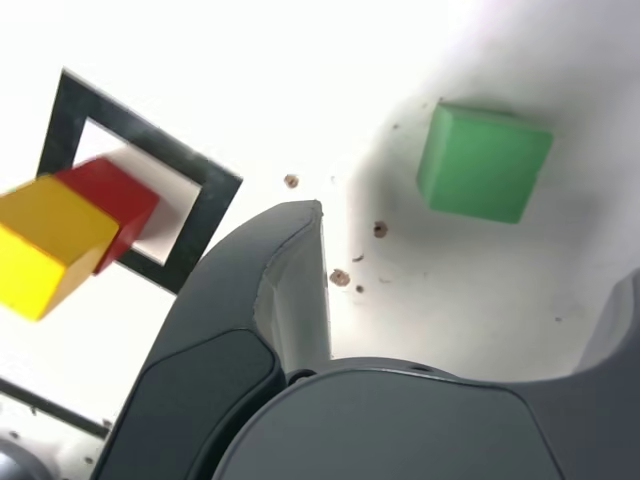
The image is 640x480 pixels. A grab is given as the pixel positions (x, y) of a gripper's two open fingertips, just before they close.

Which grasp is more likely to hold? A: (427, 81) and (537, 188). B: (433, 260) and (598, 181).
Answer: A

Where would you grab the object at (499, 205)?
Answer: [[440, 233], [502, 56]]

